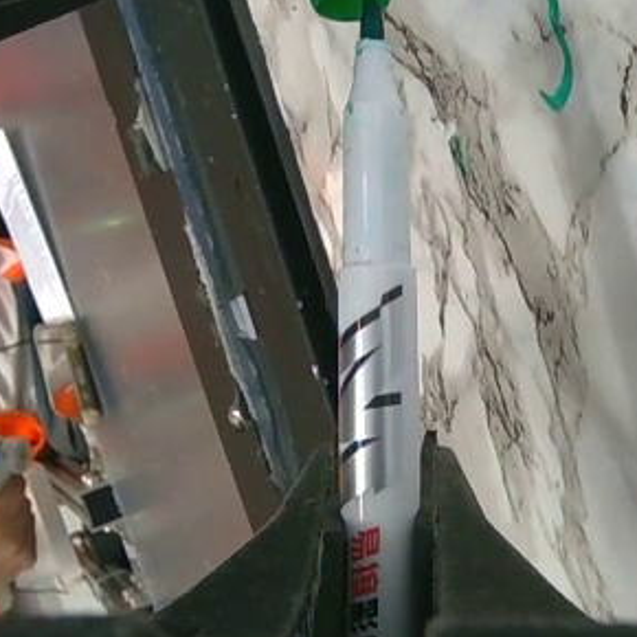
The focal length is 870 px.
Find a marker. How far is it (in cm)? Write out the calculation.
Location: (383, 433)
Opposite edges: (339, 437), (420, 437)
Span in pixels = 420 - 339 = 81 px
Actual span: about 1.0 cm
Depth = focal length * actual span / span in pixels = 870 * 1.0 / 81 = 10.7 cm
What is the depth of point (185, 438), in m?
0.432
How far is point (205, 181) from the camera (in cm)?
30.2
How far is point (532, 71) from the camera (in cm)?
14.2
